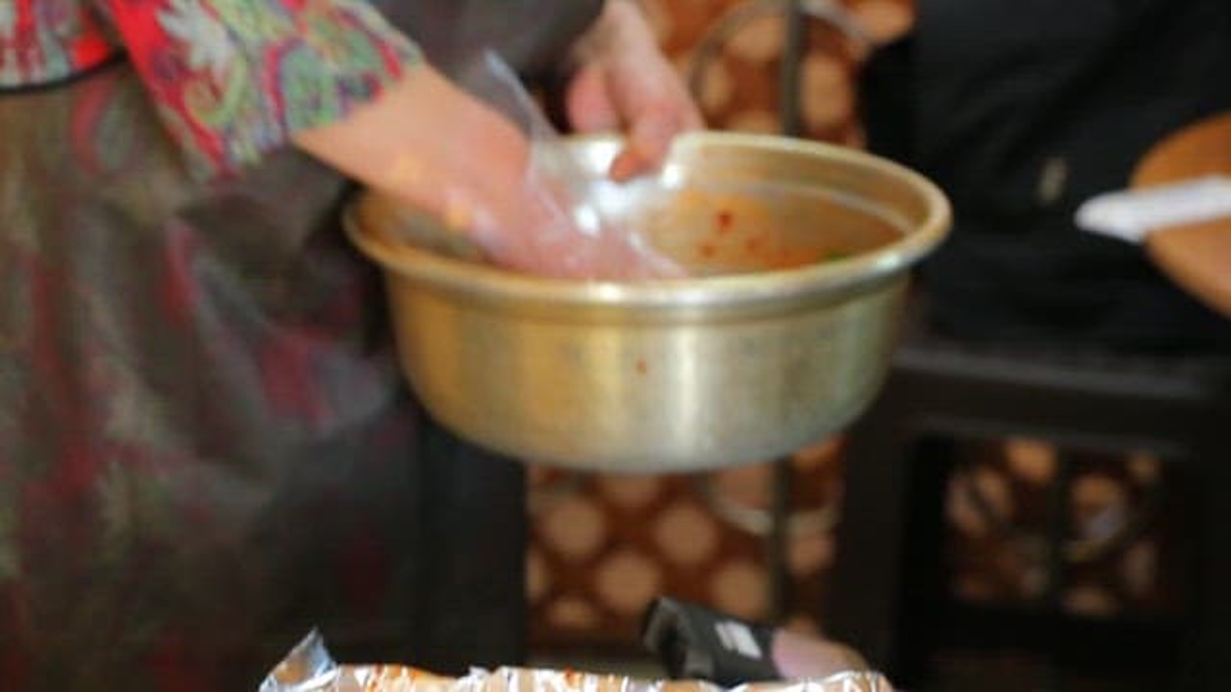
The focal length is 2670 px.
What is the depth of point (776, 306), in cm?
136.0
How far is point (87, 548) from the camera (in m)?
1.467
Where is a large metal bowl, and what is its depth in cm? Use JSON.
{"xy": [678, 335], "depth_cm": 136.4}
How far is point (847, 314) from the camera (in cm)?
140.7
